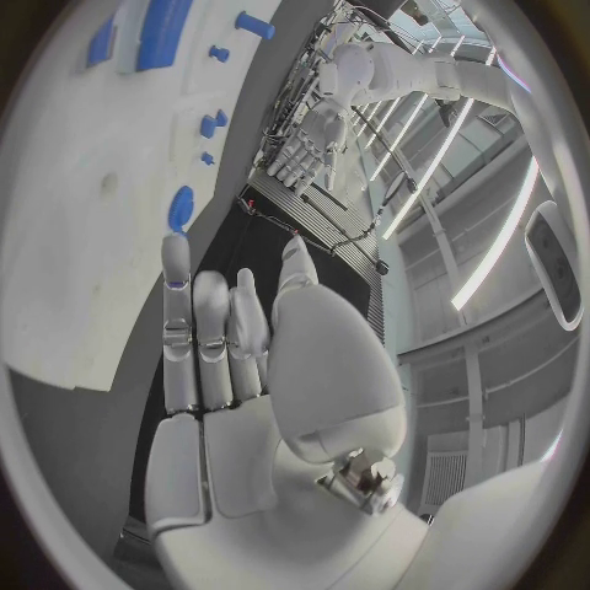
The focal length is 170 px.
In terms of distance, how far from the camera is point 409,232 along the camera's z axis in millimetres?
2707

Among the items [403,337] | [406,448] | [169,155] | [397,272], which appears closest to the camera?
[169,155]

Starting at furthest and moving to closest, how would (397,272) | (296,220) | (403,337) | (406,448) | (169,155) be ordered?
1. (397,272)
2. (403,337)
3. (406,448)
4. (296,220)
5. (169,155)

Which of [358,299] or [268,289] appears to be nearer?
[268,289]

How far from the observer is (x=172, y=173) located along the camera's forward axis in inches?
6.56

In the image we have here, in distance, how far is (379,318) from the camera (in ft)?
5.63

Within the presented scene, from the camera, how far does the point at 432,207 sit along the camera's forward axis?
76.79 inches

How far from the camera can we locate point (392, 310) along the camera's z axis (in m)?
1.98

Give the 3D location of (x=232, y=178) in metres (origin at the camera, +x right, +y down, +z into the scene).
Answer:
(-0.206, -0.336, 0.526)

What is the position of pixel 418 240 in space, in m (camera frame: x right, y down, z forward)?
(2.424, -0.822, 2.511)

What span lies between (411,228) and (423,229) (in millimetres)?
291

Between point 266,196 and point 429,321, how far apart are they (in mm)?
2613

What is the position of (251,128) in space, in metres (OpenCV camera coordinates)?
(-0.119, -0.411, 0.407)

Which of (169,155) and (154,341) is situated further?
(154,341)

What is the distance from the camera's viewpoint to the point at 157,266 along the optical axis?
0.767 ft

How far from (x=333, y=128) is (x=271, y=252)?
813 mm

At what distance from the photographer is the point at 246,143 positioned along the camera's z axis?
450 mm

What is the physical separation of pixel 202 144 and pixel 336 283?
47.28 inches

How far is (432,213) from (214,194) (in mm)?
3022

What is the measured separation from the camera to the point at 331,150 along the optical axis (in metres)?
0.26

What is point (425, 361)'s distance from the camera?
1.68 m

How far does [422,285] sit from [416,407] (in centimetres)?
158.4

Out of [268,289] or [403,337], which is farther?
[403,337]
